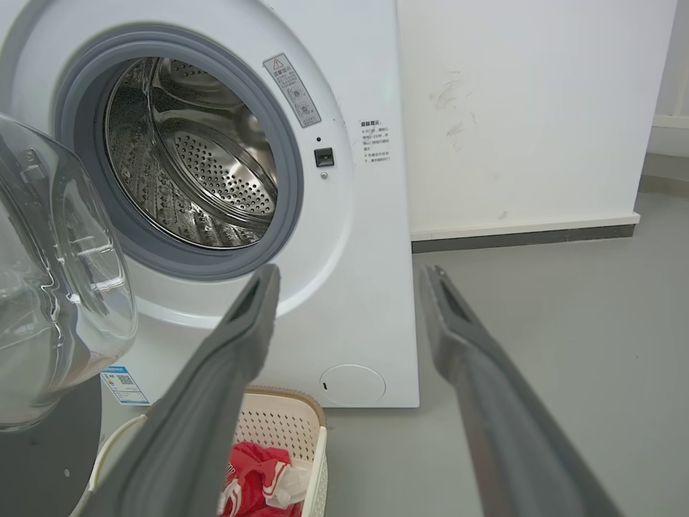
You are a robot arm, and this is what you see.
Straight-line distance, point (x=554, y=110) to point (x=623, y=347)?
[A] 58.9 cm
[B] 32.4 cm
A
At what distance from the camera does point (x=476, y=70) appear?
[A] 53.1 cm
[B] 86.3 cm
B
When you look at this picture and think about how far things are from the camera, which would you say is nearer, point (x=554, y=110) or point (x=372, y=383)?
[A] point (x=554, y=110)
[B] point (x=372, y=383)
B
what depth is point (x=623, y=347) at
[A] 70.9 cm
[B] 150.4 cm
A
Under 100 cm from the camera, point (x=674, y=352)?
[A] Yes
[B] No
A
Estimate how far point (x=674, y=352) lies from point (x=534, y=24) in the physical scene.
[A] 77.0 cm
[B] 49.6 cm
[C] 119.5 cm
A
